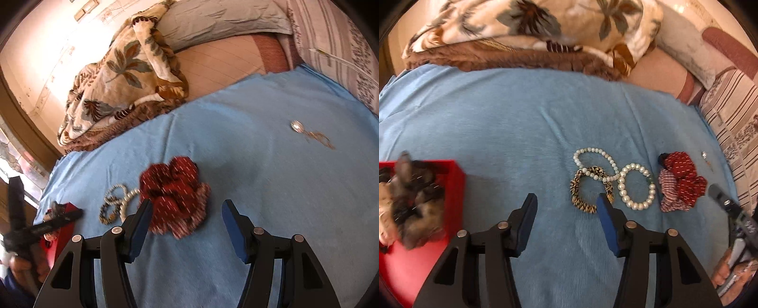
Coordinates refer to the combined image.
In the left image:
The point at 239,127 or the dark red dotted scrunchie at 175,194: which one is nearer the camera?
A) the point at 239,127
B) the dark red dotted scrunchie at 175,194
B

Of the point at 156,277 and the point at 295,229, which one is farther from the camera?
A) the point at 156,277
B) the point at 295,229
A

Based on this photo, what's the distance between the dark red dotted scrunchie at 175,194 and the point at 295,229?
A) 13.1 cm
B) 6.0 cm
A

